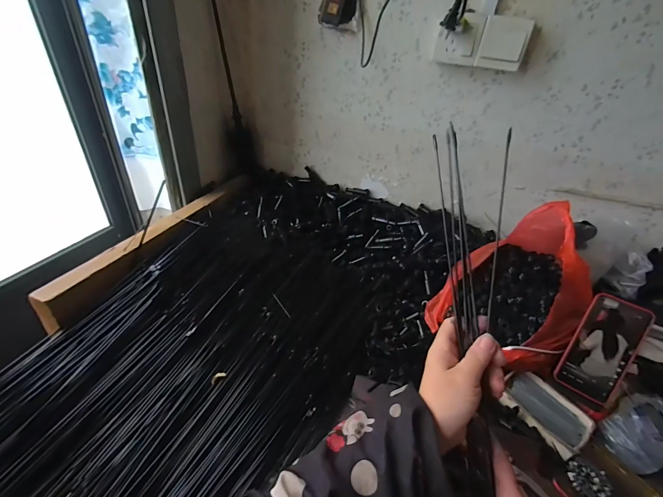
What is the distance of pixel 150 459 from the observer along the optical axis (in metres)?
0.41

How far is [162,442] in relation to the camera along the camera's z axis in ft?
1.39

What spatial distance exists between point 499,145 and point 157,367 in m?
0.82

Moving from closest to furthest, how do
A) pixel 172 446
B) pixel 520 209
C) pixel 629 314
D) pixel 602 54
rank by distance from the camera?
pixel 172 446 → pixel 629 314 → pixel 602 54 → pixel 520 209

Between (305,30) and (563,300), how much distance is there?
78.9 cm

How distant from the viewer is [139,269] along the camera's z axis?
1.952ft

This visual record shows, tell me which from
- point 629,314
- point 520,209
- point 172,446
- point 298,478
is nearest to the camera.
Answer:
point 298,478

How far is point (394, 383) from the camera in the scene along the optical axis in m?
0.54

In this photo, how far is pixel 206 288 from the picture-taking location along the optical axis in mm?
599

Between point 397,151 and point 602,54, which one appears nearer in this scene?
point 602,54

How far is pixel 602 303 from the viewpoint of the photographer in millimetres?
510

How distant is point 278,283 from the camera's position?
657mm

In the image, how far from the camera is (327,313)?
623 millimetres

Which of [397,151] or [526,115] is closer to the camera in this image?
[526,115]

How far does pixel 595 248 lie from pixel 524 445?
1.541 ft

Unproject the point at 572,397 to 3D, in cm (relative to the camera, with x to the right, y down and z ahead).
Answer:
(40.0, 24.7, 51.6)

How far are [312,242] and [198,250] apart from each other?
0.859 feet

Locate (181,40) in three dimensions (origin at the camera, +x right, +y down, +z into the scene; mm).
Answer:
(-325, -449, 705)

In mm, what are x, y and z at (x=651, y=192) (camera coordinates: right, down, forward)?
(712, -123, 696)

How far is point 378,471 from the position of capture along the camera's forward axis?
263 millimetres

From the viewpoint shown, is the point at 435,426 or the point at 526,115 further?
the point at 526,115

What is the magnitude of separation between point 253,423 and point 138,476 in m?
0.14

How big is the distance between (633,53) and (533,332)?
560 millimetres
